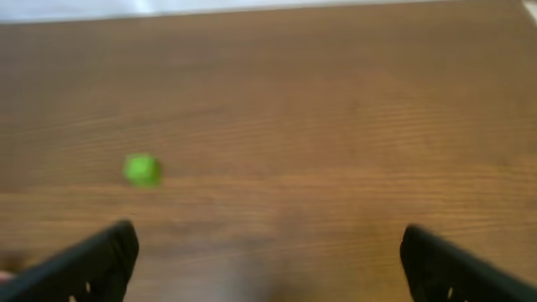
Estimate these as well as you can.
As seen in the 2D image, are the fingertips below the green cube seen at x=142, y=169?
yes
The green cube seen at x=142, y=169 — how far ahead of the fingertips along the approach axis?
about 6.9 inches
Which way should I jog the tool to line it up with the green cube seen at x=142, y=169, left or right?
left
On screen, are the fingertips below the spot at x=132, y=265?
no
